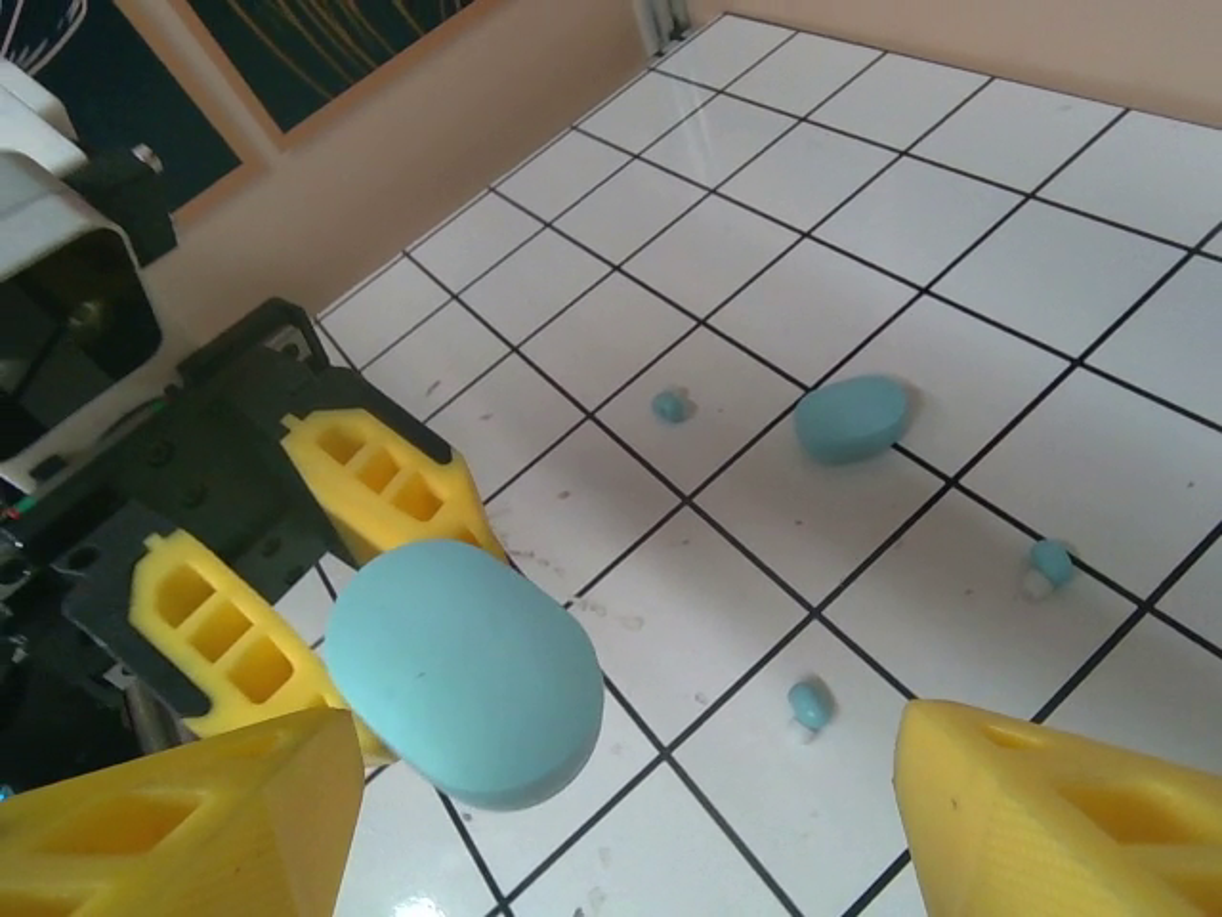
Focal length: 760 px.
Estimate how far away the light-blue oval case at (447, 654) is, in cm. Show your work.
Actual span: about 5.8 cm
Edge pixels: (354, 577), (583, 765)
Span in the image = sqrt((583 - 354)^2 + (765 - 577)^2) = 296 px
Distance from the camera = focal length * actual span / span in the image = 760 * 5.8 / 296 = 14.9 cm
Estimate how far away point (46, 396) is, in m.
0.145
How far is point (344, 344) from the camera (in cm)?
63.5
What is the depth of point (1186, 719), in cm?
29.9
